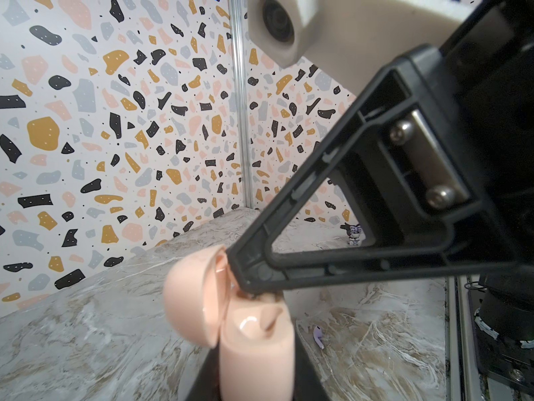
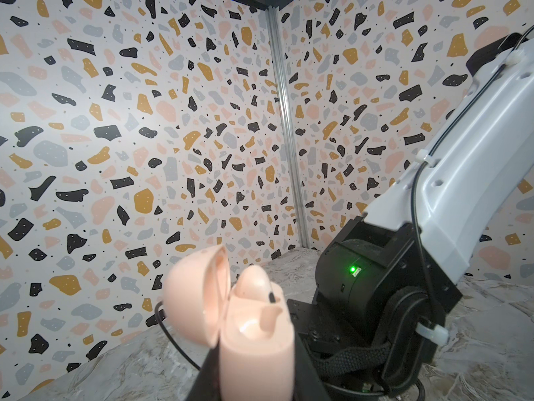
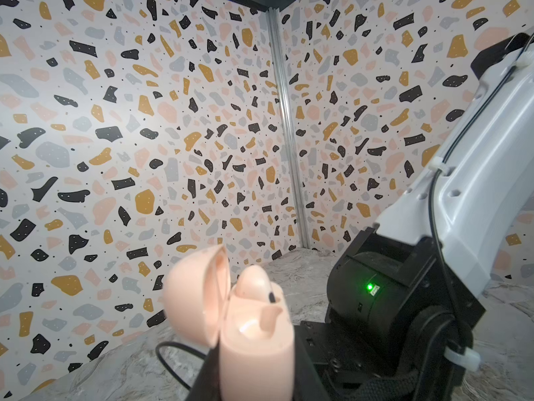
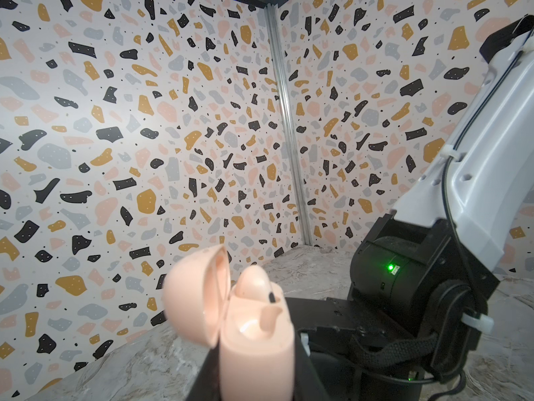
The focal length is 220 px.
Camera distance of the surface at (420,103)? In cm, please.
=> 69.1 cm
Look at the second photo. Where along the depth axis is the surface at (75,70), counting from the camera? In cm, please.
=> 52.8 cm
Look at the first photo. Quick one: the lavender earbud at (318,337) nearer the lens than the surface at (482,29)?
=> Nope
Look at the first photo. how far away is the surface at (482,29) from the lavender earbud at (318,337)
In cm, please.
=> 39.8 cm
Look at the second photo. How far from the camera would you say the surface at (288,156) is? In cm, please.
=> 101.1 cm
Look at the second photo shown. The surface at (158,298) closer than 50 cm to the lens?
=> Nope
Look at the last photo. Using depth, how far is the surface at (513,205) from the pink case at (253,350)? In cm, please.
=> 21.1 cm
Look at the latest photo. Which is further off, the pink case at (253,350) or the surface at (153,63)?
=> The surface at (153,63)
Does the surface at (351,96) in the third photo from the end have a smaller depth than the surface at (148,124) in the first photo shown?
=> Nope
